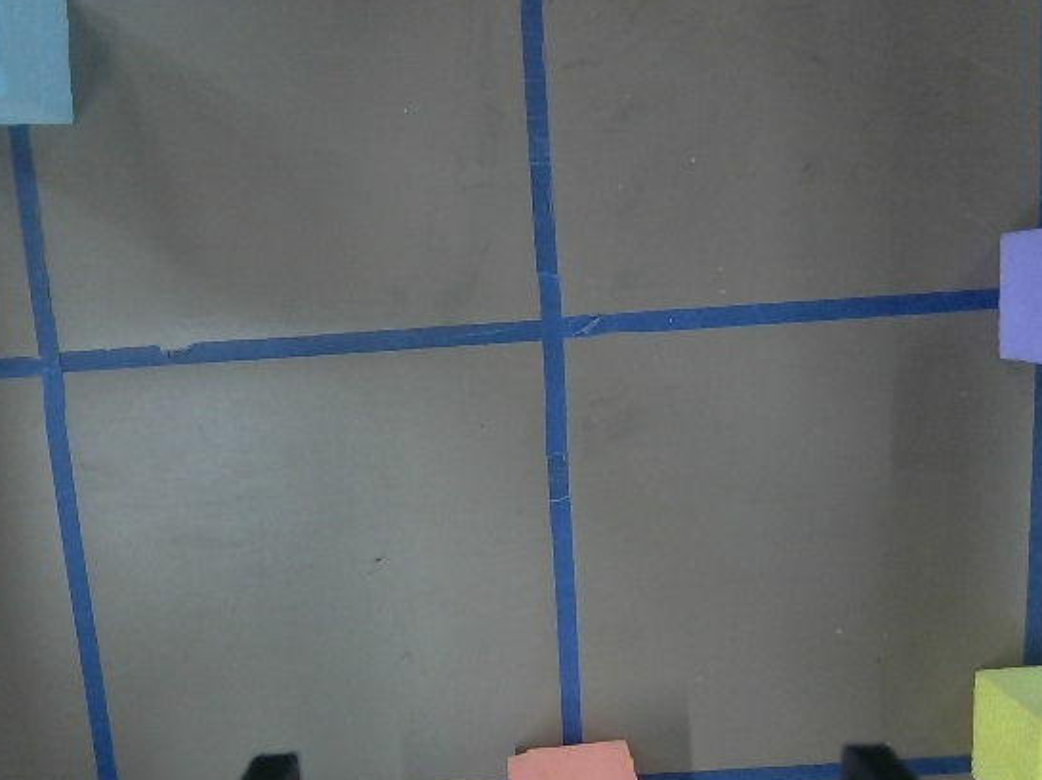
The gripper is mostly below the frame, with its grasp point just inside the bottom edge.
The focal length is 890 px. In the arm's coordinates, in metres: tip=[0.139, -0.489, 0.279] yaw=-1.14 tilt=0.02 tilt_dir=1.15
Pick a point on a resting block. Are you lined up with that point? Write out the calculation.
Resting block: at (1041, 718)
Going straight down, the gripper lands at: (533, 511)
Error right in the picture ~ 0.227 m
Error up in the picture ~ -0.090 m
Picture right, in the arm's axes = (cos(yaw), sin(yaw)) = (cos(-1.14), sin(-1.14)) = (0.418, -0.909)
Picture up, in the arm's axes = (-sin(yaw), cos(yaw)) = (0.909, 0.418)
Move = error right * picture right + error up * picture up = 0.227 * (0.418, -0.909) + (-0.090) * (0.909, 0.418) = (0.013, -0.244) m
New position = tip + move = (0.139, -0.489) + (0.013, -0.244) = (0.152, -0.733) m
Length of the move = sqrt(0.013**2 + (-0.244)**2) = 0.244 m
Lined up (within 0.02 m)? 0.244 >= 0.02, so no
